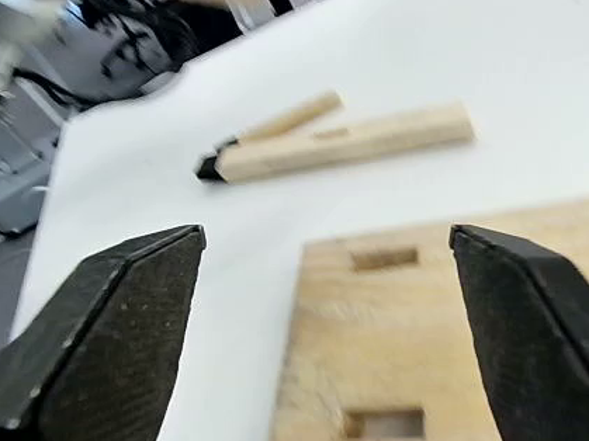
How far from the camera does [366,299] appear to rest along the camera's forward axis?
0.228 metres

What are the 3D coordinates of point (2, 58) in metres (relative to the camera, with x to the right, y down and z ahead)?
(-0.198, -0.111, 0.308)

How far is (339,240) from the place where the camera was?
10.41 inches

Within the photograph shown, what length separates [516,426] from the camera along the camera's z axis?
0.227ft

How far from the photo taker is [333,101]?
1.414 ft

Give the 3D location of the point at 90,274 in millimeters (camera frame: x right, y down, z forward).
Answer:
(-32, 8, 71)

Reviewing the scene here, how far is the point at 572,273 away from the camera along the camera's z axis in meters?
0.064

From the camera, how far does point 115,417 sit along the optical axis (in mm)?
66

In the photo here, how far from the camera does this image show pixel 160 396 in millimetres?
81

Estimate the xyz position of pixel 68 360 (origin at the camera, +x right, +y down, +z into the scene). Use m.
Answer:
(-0.029, 0.018, 0.058)

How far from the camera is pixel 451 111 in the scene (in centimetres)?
31.4

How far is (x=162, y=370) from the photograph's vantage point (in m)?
0.082
